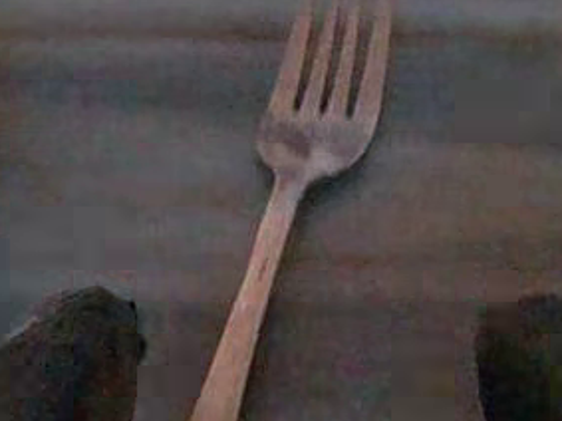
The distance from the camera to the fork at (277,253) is 0.138 m.
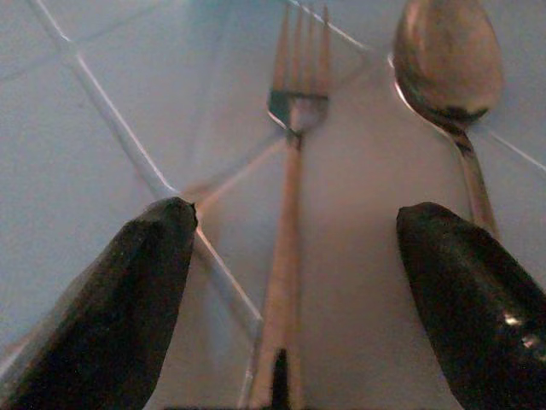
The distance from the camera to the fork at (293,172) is 0.118 m.
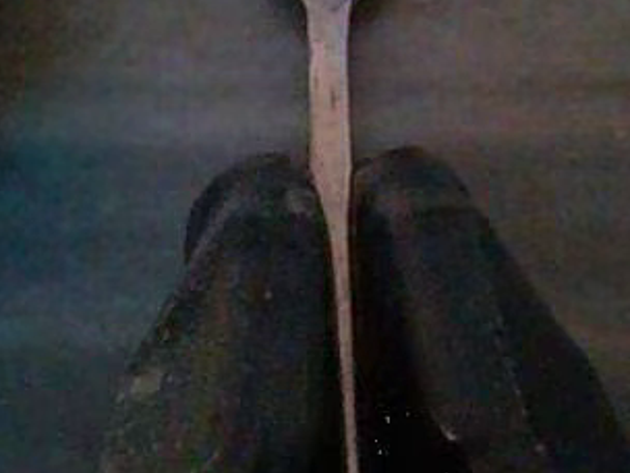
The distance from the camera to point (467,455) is 0.060 m.
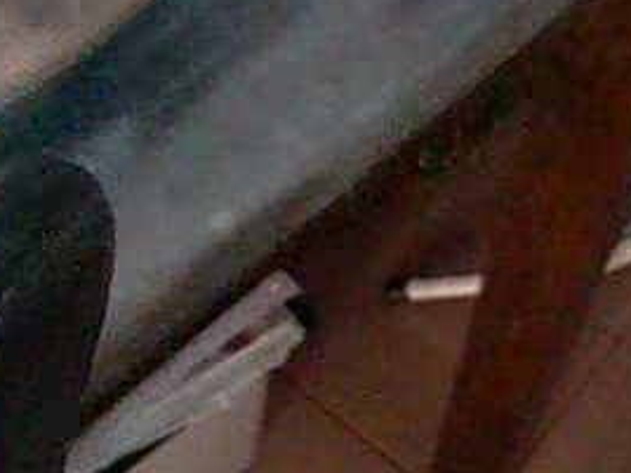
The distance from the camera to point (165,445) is 0.730 m.
